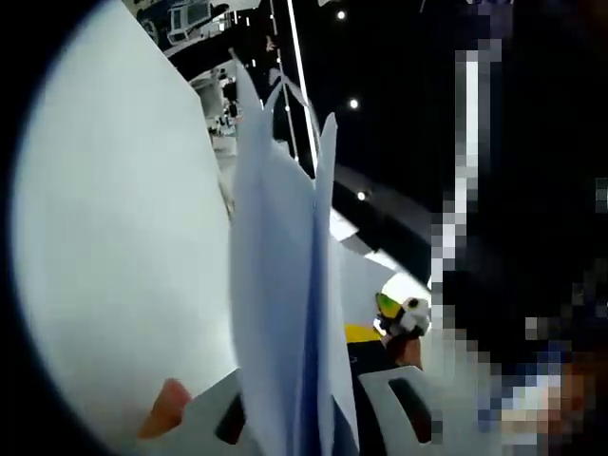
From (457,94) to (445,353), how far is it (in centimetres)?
305.6

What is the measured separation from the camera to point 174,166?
0.699ft

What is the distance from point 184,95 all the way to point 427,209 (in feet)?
8.952

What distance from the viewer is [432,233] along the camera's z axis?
8.039ft

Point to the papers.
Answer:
(285, 314)

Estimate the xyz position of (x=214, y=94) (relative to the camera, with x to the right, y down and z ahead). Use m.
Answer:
(-1.115, -1.405, 1.513)

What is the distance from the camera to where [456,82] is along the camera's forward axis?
1300 millimetres

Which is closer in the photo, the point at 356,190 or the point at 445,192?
the point at 445,192

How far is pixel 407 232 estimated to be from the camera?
2.900 m

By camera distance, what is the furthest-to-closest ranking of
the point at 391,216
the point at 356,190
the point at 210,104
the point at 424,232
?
1. the point at 356,190
2. the point at 391,216
3. the point at 424,232
4. the point at 210,104

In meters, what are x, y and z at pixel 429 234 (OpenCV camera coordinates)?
(1.512, 0.067, 2.505)

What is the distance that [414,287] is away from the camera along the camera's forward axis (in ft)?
9.254

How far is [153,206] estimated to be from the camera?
0.129m

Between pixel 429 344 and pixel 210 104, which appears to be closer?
pixel 210 104

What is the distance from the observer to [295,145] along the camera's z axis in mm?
5259

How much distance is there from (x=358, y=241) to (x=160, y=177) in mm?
3878

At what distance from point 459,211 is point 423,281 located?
63.56 inches

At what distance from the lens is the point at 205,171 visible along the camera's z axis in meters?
0.472
